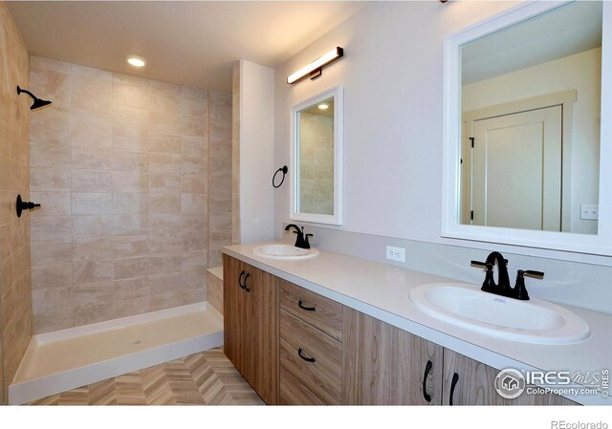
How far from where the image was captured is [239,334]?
1.96m

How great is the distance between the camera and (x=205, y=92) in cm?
317

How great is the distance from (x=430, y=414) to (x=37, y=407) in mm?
839

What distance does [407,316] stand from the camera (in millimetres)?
922

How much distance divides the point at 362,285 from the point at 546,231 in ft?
2.35

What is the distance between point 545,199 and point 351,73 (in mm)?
1284

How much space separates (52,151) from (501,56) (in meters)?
3.19

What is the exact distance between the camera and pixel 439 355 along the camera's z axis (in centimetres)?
84

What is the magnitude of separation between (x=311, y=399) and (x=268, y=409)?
0.74m

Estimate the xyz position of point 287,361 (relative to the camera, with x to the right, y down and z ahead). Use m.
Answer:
(-0.09, 0.74, 1.48)

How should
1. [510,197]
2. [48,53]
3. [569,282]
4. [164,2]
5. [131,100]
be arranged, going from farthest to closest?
[131,100] → [48,53] → [164,2] → [510,197] → [569,282]

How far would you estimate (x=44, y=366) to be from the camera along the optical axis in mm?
2076

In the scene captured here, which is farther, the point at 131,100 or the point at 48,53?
the point at 131,100

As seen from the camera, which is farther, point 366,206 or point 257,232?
point 257,232

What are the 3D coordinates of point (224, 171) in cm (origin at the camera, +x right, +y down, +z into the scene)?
(-91, -48, 327)

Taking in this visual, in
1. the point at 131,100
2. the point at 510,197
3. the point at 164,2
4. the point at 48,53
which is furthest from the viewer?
the point at 131,100

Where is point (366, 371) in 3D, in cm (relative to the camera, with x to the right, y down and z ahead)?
(22, 56, 106)

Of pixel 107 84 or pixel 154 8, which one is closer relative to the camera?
pixel 154 8

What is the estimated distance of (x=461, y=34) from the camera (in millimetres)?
1328

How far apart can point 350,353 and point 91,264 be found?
8.52 feet

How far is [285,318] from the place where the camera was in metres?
1.49

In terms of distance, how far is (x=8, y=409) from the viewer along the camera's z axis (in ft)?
2.06

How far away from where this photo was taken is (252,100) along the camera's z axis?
2.53 meters
